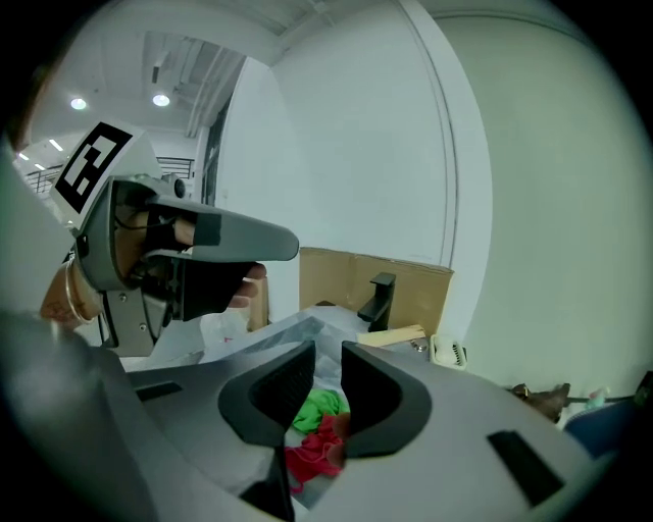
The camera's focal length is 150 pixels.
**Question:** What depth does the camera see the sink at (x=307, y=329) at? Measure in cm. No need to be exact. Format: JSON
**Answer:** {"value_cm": 49}

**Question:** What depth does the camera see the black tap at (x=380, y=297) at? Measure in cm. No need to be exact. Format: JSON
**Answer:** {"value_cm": 38}

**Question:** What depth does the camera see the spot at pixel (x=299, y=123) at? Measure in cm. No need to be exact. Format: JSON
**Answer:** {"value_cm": 64}

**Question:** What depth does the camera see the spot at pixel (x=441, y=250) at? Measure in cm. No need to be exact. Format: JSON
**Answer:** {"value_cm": 38}

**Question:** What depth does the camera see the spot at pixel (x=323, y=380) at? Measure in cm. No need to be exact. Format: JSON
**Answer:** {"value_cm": 38}

